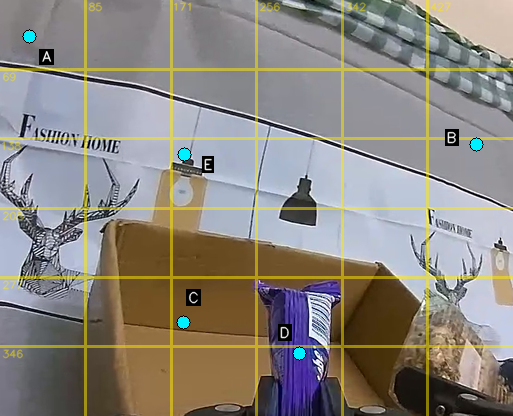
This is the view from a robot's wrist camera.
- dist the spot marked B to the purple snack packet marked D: 0.78 m.
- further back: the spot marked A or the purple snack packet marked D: The spot marked A.
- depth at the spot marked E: 0.57 m.
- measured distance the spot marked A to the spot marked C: 0.38 m.
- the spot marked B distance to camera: 0.79 m.
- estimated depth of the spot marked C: 0.41 m.
